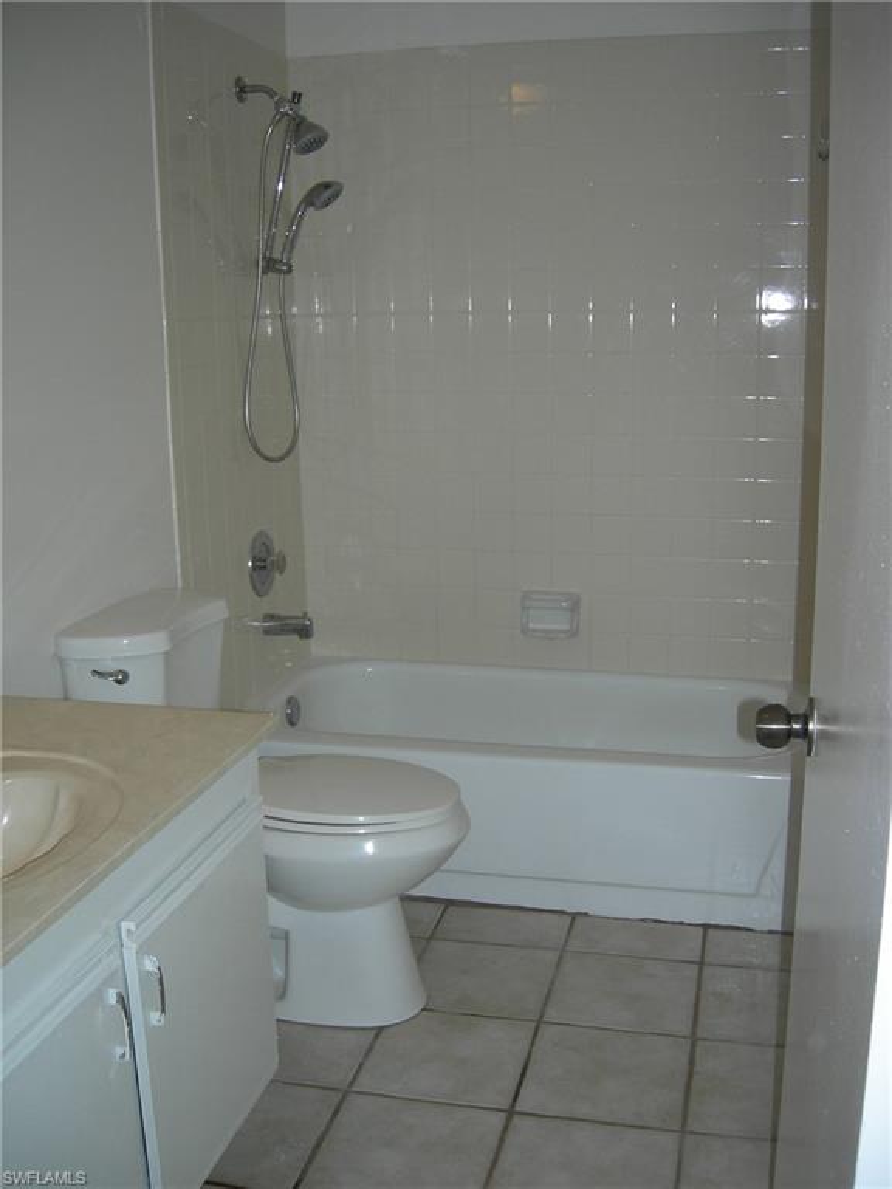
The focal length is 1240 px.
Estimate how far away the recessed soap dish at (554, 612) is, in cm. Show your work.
Endpoints: (520, 615), (580, 615)
Real span ≈ 17.1 cm
Span in the image = 580 − 520 = 60 px
Distance = focal length × real span ÷ span in the image = 1240 × 17.1 ÷ 60 = 353.4 cm
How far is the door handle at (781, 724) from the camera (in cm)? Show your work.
Endpoints: (753, 727), (817, 727)
Real span ≈ 7.2 cm
Span in the image = 817 − 753 = 64 px
Distance = focal length × real span ÷ span in the image = 1240 × 7.2 ÷ 64 = 139.5 cm
